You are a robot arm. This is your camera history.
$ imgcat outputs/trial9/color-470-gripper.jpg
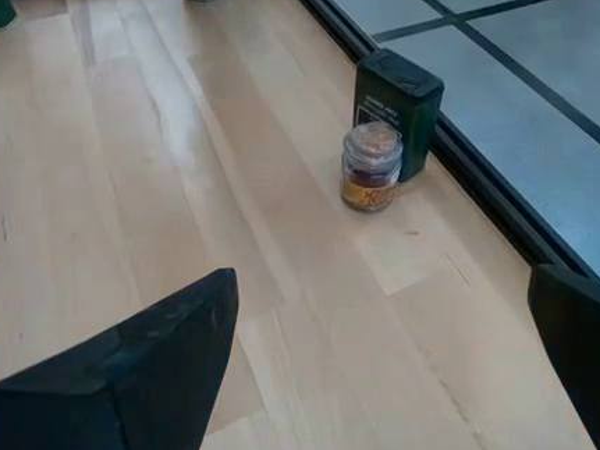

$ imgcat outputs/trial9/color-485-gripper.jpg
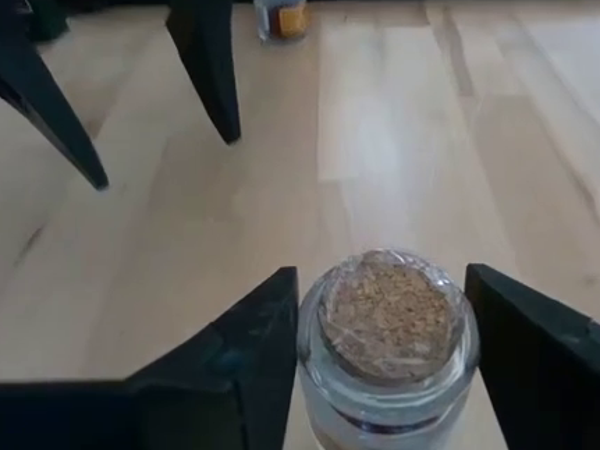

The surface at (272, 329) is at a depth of 78 mm.
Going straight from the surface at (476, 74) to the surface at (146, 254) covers 252 mm.
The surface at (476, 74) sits 315 mm from the camera.
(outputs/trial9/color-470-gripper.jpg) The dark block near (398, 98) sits 295 mm from the camera.
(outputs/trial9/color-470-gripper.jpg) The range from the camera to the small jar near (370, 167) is 296 mm.
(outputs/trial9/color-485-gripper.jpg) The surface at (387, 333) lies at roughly 88 mm from the camera.
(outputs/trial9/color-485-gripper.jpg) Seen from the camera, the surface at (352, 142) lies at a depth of 273 mm.
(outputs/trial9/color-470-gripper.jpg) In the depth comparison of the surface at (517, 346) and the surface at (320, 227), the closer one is the surface at (517, 346).
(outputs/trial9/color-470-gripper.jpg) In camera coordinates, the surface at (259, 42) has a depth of 466 mm.
